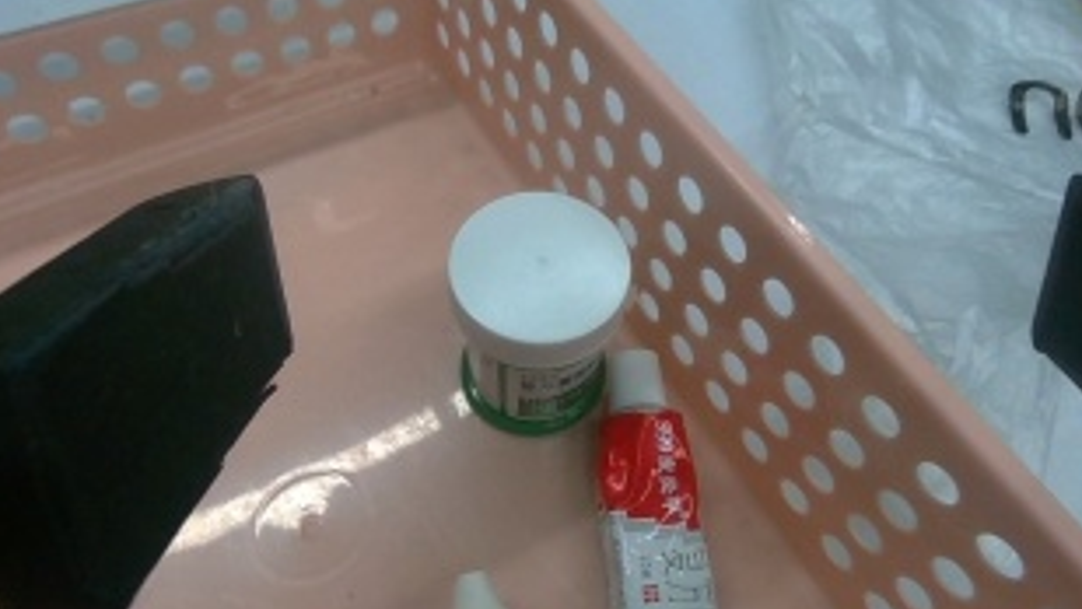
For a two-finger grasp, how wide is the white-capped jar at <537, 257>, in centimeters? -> About 3.5 cm, judging by the image.
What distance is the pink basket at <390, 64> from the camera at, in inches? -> 10.3 in, roughly.
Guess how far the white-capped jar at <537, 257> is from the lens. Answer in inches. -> Close to 6.6 in.
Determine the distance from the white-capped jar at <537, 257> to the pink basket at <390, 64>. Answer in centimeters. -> 13.0 cm
